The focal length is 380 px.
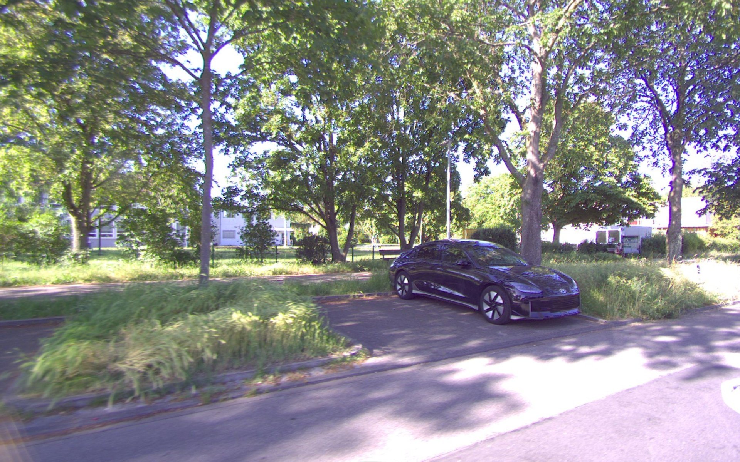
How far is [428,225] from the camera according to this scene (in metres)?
38.6

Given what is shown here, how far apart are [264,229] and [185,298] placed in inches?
420

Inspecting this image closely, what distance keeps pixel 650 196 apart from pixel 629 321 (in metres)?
24.6

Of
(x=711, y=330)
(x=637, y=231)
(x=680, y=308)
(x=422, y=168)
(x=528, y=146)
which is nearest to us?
(x=711, y=330)

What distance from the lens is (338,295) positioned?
928 cm

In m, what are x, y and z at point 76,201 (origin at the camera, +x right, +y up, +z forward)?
(-9.94, 1.04, 12.72)

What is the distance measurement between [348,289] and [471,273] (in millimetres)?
3453

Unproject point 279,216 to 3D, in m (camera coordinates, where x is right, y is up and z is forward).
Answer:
(-16.58, 2.93, 67.33)

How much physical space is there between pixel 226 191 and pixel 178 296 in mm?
10693

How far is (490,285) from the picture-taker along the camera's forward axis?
7.07 meters

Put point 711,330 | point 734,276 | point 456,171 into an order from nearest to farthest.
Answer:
point 711,330, point 734,276, point 456,171

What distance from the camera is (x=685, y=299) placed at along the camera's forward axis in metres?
8.35

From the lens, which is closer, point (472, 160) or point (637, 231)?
point (472, 160)

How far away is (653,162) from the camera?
19230mm

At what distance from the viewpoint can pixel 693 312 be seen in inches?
315

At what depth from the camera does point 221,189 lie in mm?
14230

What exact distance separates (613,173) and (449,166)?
16603 millimetres

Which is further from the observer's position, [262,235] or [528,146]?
[262,235]

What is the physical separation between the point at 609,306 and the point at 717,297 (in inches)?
182

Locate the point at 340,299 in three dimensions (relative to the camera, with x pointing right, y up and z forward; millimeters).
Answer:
(-764, -1488, 8884)

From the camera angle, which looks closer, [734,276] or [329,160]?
[734,276]

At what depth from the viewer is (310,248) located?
56.4ft

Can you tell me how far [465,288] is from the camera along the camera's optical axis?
24.7ft
